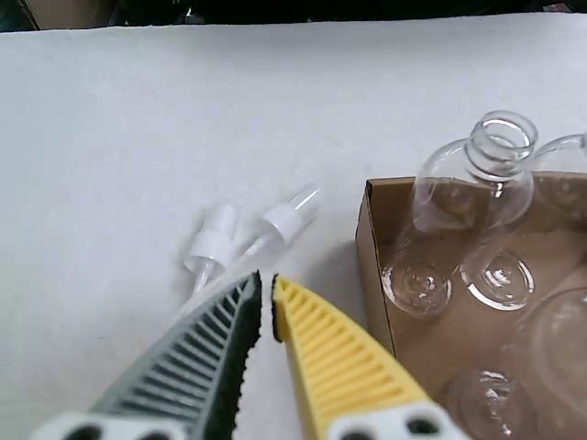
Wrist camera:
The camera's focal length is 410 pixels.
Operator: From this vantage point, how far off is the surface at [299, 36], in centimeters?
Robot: 38.9 centimeters
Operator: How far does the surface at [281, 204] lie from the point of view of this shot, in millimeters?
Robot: 255 millimeters
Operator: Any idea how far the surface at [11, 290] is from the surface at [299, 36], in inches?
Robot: 12.2 inches
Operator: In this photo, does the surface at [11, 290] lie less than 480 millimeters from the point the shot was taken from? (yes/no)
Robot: yes
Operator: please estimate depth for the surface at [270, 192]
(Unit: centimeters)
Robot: 27.4 centimeters
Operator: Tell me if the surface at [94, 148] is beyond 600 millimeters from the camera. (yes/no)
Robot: no
